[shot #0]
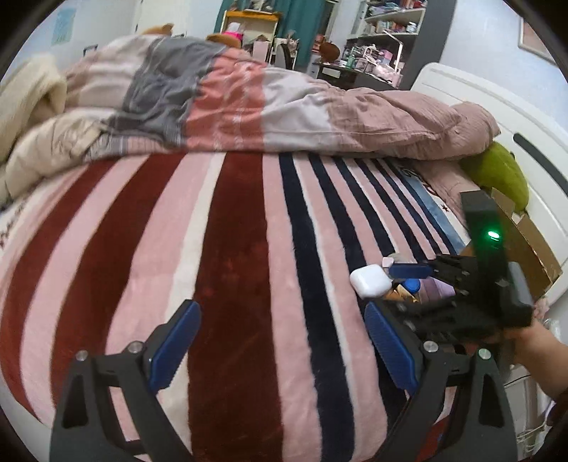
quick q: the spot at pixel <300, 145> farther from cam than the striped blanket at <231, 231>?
Yep.

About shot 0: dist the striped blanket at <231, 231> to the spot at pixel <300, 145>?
0.278 metres.

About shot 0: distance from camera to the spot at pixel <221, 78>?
0.347 metres.

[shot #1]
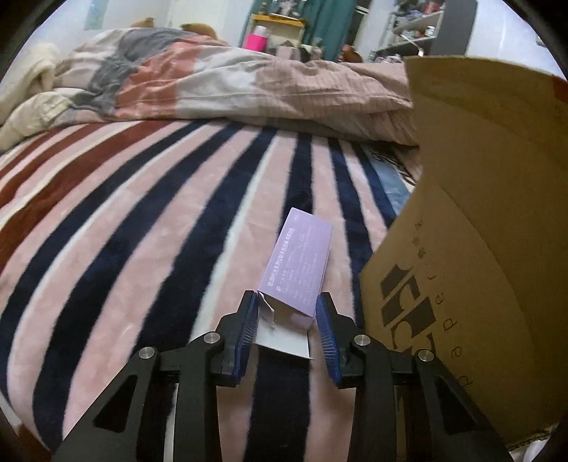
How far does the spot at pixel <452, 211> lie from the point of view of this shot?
0.078 metres.

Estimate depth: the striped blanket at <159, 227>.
0.161 metres.

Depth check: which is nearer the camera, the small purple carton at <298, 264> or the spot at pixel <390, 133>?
The small purple carton at <298, 264>.

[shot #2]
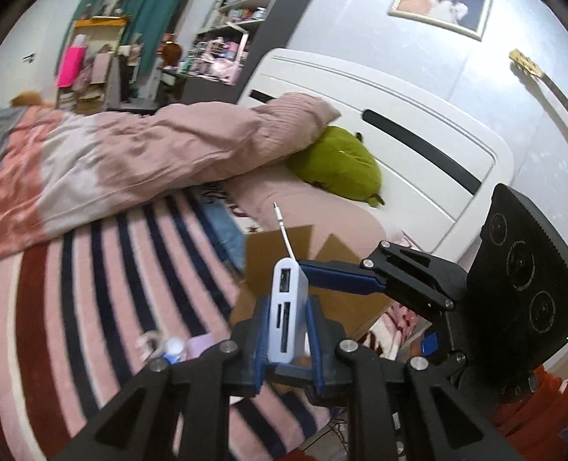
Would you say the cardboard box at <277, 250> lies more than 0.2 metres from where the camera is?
Yep.

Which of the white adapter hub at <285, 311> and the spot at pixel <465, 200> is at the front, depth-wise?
The white adapter hub at <285, 311>.

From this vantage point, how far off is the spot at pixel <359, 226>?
0.605 metres.

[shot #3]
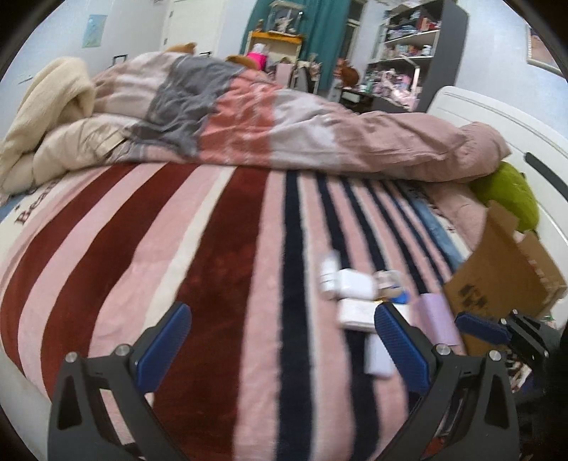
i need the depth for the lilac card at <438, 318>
0.211 metres.

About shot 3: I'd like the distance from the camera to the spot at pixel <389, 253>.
0.333 metres.

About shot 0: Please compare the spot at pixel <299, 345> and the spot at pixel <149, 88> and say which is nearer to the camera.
The spot at pixel <299, 345>.

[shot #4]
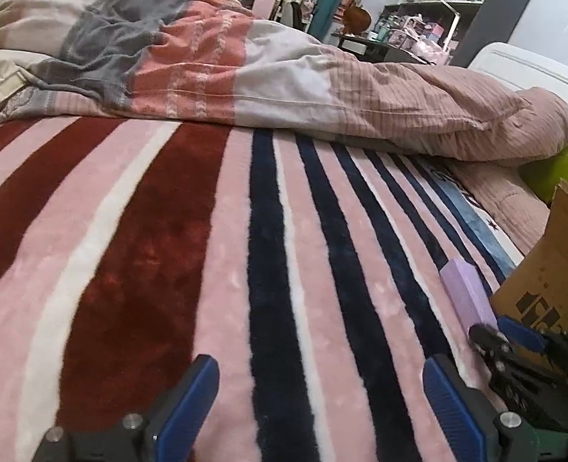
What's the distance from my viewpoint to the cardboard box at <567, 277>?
0.195 metres.

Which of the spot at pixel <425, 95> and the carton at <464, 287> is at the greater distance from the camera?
The spot at pixel <425, 95>.

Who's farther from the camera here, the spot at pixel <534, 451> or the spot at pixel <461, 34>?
The spot at pixel <461, 34>.

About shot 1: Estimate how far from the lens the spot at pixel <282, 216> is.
0.209 metres.

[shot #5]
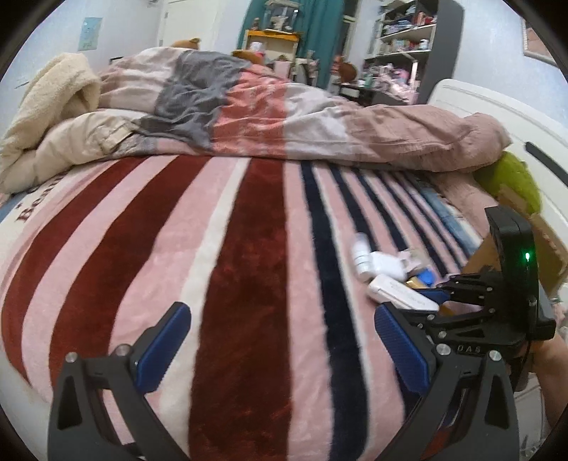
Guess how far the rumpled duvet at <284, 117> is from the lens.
0.433 metres.

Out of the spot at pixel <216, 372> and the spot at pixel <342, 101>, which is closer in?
The spot at pixel <216, 372>.

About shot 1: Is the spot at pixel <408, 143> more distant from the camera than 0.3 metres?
Yep.

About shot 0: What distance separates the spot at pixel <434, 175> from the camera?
0.542 metres.

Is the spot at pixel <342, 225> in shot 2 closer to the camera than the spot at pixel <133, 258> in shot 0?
Nope.

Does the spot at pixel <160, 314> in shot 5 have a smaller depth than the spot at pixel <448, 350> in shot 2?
Nope.

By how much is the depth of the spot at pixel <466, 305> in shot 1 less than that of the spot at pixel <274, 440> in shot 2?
0.163 metres.

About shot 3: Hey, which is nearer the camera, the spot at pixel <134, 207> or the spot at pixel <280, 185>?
The spot at pixel <134, 207>.

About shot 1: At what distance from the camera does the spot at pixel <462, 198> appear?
0.069 metres.

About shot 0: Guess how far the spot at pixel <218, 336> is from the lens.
0.167 metres.

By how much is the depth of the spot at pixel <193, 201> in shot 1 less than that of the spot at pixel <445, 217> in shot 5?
0.245 metres.

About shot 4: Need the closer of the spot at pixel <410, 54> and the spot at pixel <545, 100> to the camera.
The spot at pixel <545, 100>.

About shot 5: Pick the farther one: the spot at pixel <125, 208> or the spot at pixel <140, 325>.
The spot at pixel <125, 208>.

